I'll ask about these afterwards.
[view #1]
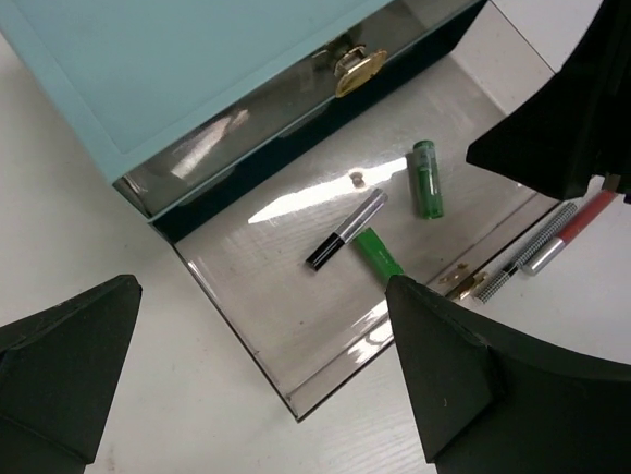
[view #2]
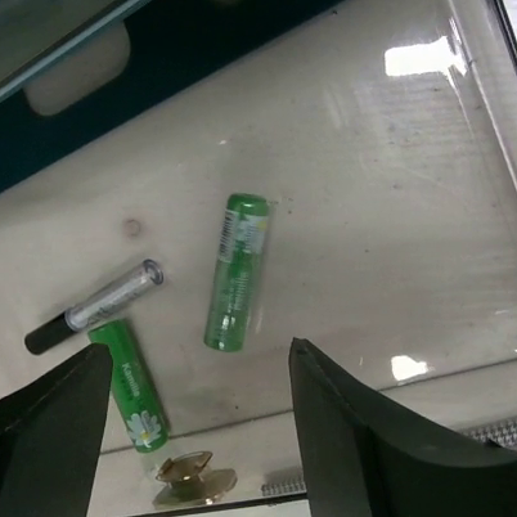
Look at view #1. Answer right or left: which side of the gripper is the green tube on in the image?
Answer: right
